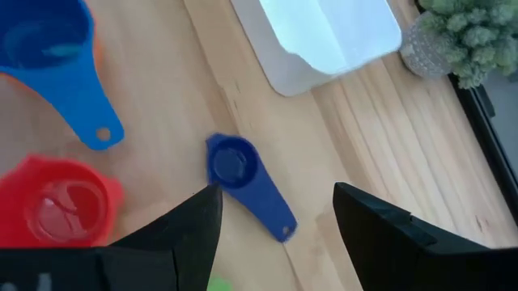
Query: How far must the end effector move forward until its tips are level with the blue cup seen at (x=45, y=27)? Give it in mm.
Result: 166 mm.
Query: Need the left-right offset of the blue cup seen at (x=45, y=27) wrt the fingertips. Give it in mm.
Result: 206 mm to the left.
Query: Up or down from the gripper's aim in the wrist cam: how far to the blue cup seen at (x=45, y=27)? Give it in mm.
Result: 75 mm up.
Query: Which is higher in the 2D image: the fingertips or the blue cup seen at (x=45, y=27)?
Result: The blue cup seen at (x=45, y=27).
